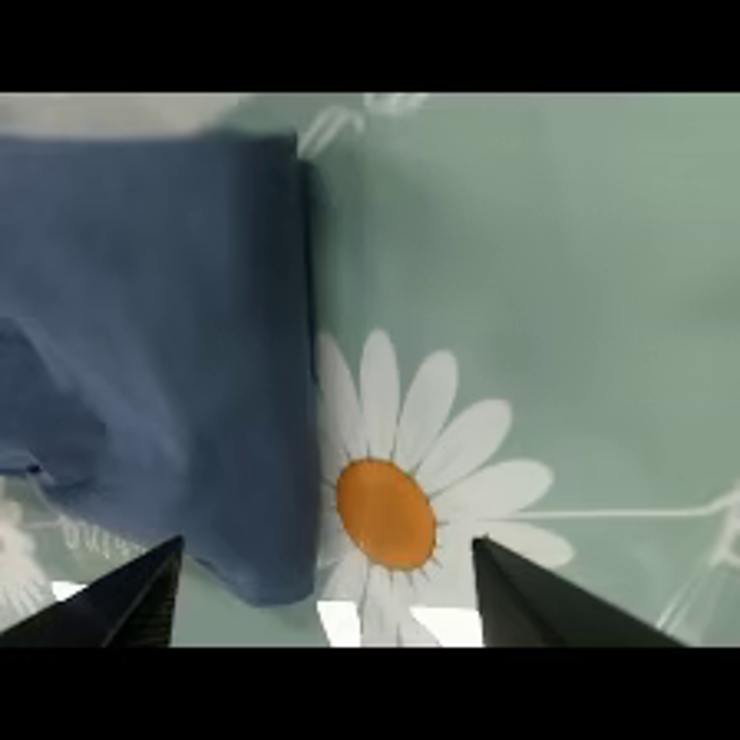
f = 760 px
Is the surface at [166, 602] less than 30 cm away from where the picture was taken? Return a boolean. true
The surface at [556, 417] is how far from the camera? 20 cm
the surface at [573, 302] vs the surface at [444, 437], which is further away the surface at [444, 437]
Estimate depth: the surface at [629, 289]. 18 cm
